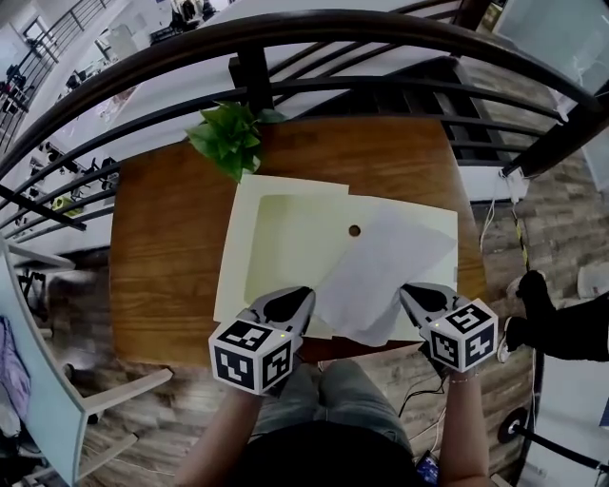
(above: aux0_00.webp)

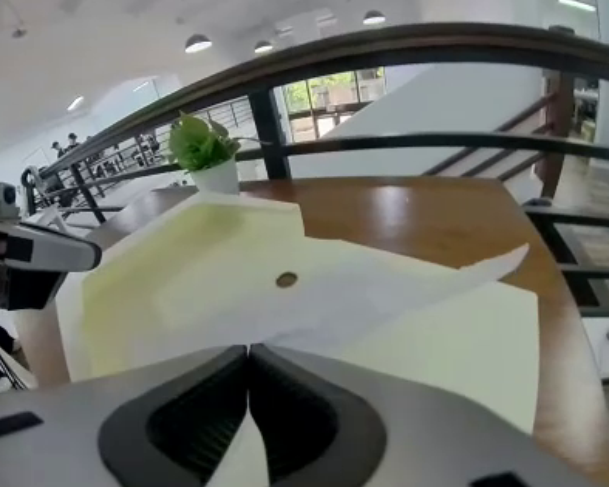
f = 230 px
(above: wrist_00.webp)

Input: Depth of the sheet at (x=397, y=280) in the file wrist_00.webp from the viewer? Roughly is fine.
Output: approximately 26 centimetres
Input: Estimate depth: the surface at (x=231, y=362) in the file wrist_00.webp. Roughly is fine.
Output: approximately 9 centimetres
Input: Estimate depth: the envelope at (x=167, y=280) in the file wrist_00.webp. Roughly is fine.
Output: approximately 29 centimetres
